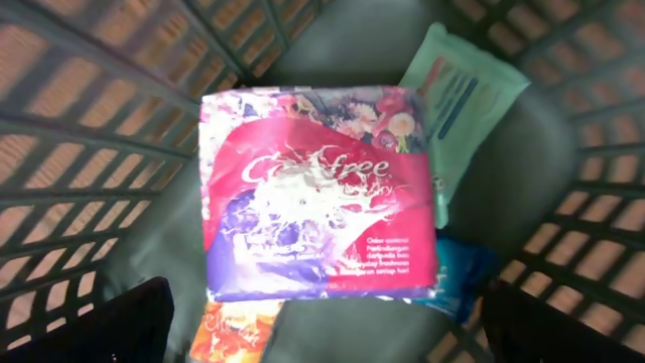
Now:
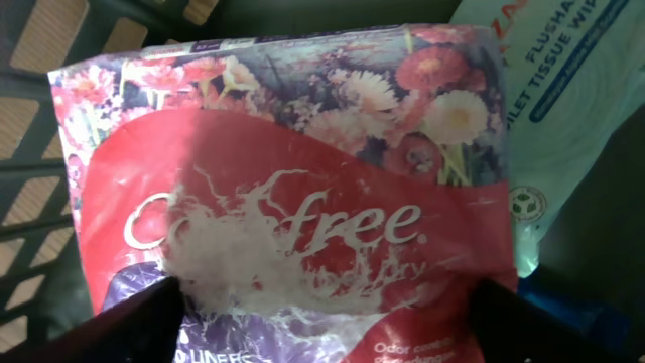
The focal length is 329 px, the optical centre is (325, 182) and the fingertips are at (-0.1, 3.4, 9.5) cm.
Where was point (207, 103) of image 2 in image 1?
[290, 115]
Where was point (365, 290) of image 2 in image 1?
[365, 194]
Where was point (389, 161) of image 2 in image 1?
[374, 142]
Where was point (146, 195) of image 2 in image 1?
[255, 157]
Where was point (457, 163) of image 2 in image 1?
[403, 143]
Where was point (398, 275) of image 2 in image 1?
[380, 191]
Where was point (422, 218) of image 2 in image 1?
[389, 166]
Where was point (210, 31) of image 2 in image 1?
[261, 81]
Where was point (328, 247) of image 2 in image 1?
[348, 176]
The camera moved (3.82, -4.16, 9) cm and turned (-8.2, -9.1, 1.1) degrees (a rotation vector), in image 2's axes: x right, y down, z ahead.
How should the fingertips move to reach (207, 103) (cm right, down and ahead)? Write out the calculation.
Match in image 1: (290, 115)
Lens distortion: small
Without the rotation = (290, 115) rotated by (8.2, 9.1, -1.1) degrees = (340, 65)
Shift in x = 340 - 207 = 133 px
Pixels from centre = 340 - 325 = 15 px
Depth = (focal length · move right - pixels from centre · move ahead) / shift = (329 · 3.82 - 15 · 9) / 133 = (1256.78 - 135) / 133 = 1121.78 / 133 = 8.4 cm
Right of the camera = (x - centre x) · depth / focal length = (207 - 325) · 8.4 / 329 = -3.0 cm
Down from the camera = (y - centre y) · depth / focal length = (103 - 182) · 8.4 / 329 = -2.0 cm
From the fingertips = (right, down, depth) - fingertips = (-3.0, -2.0, 8.4) - (-0.1, 3.4, 9.5) = (-2.9, -5.4, -1.1) cm
Between the fingers? no
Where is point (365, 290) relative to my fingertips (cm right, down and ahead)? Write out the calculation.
Match in image 1: (365, 194)
Lens distortion: small
Without the rotation = (365, 194) rotated by (8.2, 9.1, -1.1) degrees = (420, 145)
Shift in y = 145 - 290 = -145 px
Pixels from centre = 145 - 182 = -37 px
Depth = (focal length · move down - pixels from centre · move ahead) / shift = (329 · (-4.16) - (-37) · 9) / (-145) = (-1368.64 - (-333)) / (-145) = -1035.64 / (-145) = 7.1 cm
Right of the camera = (x - centre x) · depth / focal length = (365 - 325) · 7.1 / 329 = 0.9 cm
Down from the camera = (y - centre y) · depth / focal length = (290 - 182) · 7.1 / 329 = 2.3 cm
From the fingertips = (right, down, depth) - fingertips = (0.9, 2.3, 7.1) - (-0.1, 3.4, 9.5) = (1.0, -1.1, -2.4) cm
Between the fingers? no
